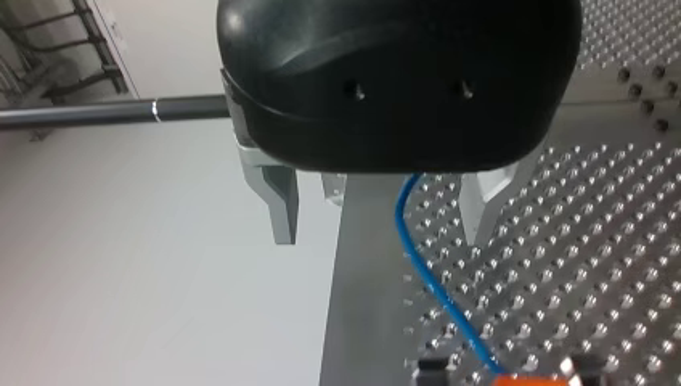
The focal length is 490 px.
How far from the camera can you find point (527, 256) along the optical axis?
0.313 metres

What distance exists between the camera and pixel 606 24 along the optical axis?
55.0cm

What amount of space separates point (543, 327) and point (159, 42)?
174.0 cm

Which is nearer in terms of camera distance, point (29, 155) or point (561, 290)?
point (561, 290)

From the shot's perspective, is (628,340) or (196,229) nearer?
(628,340)

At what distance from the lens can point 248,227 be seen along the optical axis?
1361 millimetres

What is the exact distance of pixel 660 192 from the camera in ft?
1.123

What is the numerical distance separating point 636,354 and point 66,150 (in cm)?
199.0

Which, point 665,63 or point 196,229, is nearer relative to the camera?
point 665,63

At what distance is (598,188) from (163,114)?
483 millimetres

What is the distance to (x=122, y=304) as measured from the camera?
121.7 centimetres

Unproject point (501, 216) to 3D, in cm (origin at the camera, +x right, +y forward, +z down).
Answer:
(11.0, 34.3, 0.6)

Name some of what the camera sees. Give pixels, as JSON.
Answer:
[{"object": "cable", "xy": [426, 282]}]

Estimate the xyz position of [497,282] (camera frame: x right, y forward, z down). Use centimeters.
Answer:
(9.3, 30.2, 4.6)

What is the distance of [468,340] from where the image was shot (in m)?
0.273

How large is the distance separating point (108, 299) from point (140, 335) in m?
0.168

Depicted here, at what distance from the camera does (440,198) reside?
0.366 metres

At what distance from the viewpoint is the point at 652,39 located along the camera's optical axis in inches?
20.05
